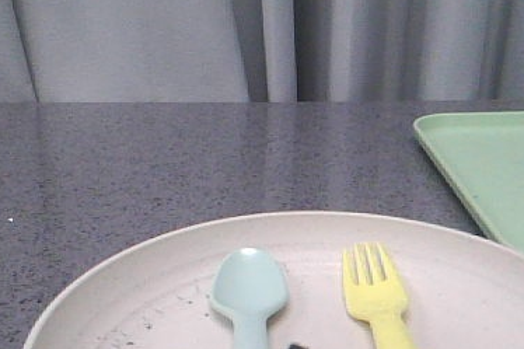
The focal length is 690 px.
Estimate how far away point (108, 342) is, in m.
0.261
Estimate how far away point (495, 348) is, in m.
0.266
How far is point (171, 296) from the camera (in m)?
0.293
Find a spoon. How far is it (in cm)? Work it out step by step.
Pixel: (248, 293)
Edges: (224, 315), (287, 291)
Apparent size = sqrt((287 - 224)^2 + (315 - 291)^2) = 67 px
Physical size: about 3.0 cm
Distance = focal length * physical size / apparent size = 690 * 3.0 / 67 = 30.9 cm
